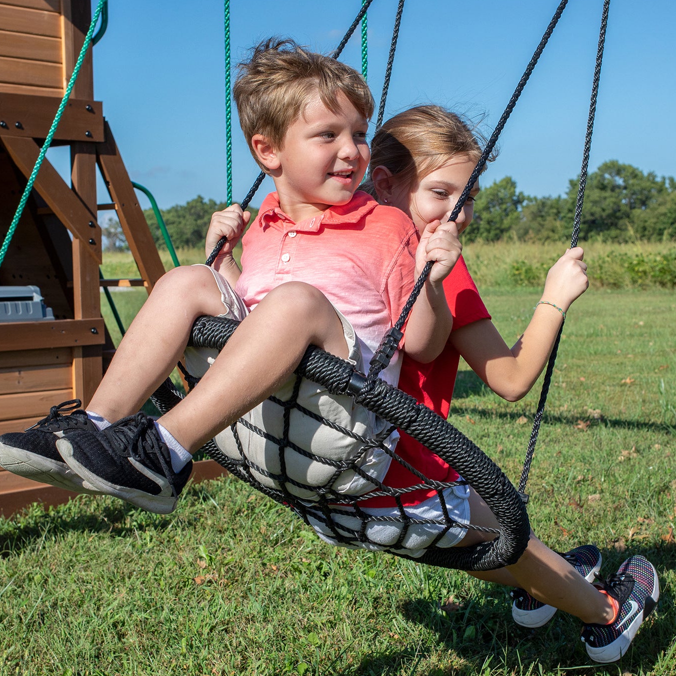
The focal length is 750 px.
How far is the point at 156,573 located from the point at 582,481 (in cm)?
235

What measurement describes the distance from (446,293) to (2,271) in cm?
428

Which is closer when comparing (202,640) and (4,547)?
(202,640)

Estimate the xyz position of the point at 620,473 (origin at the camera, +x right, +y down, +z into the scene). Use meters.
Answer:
(1.58, 0.76, 4.21)

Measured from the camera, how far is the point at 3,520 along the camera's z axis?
3.73 meters

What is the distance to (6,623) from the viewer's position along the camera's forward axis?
2750mm

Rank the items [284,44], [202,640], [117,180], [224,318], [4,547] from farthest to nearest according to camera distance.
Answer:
1. [117,180]
2. [4,547]
3. [202,640]
4. [284,44]
5. [224,318]

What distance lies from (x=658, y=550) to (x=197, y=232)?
6047 centimetres

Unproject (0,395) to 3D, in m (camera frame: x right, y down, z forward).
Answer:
(-1.74, 0.30, 3.86)

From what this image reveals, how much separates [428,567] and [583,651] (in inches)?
27.8

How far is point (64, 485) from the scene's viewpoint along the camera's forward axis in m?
1.58

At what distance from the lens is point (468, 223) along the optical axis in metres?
2.10

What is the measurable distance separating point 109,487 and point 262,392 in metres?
0.35

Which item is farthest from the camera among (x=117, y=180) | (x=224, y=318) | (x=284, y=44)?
(x=117, y=180)

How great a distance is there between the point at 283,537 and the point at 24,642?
120 centimetres

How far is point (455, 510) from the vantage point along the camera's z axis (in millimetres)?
1842

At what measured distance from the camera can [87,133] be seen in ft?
13.1

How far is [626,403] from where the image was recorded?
20.0 ft

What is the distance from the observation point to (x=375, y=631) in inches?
105

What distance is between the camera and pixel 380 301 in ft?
5.93

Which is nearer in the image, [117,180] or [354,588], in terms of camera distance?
[354,588]

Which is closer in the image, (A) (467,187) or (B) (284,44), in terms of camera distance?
(A) (467,187)

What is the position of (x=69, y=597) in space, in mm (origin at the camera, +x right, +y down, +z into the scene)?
(-1060, 1026, 2949)
